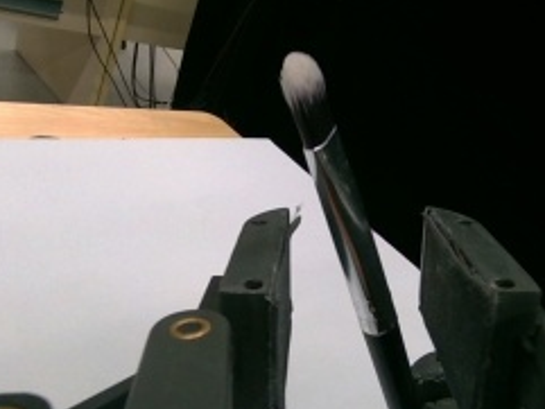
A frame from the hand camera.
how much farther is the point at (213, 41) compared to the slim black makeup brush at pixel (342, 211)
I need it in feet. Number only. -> 4.5
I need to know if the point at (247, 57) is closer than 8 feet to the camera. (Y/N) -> Y
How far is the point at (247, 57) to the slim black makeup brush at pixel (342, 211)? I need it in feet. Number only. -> 4.9
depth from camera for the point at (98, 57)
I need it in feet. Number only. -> 5.3
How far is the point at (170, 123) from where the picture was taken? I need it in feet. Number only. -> 2.0
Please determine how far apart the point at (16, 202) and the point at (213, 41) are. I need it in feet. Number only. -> 3.9
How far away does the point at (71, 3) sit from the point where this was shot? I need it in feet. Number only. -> 4.8
